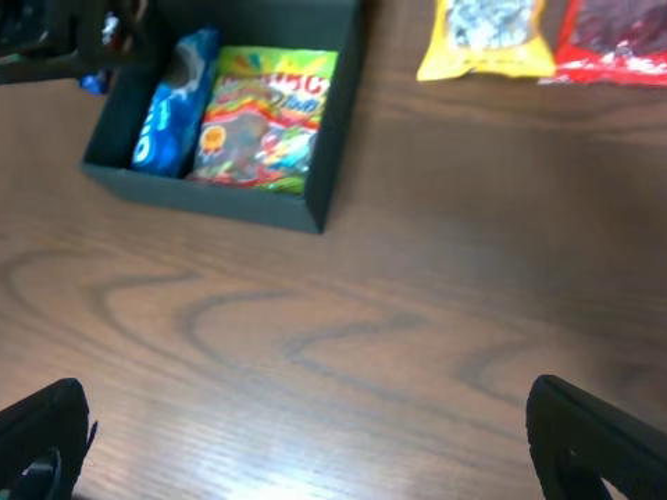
> Sliding a ruler held flat across the picture from its top edge downward, which of the blue Oreo packet @ (170, 132) or the yellow packet @ (488, 40) does the ruler reach first? Answer in JSON.
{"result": "the yellow packet"}
> If the red packet @ (627, 43) were nudged slightly to the left in the image, would the gap between it and the blue Oreo packet @ (170, 132) in the photo shrink? Answer in JSON.
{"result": "yes"}
> If grasping right here misses the blue Oreo packet @ (170, 132), should the retry be further to the left or right in the camera view? Answer in JSON.
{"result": "left"}
> When the red packet @ (627, 43) is dragged toward the photo's centre, which side of it leads, left or right? Answer in JSON.
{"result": "left"}
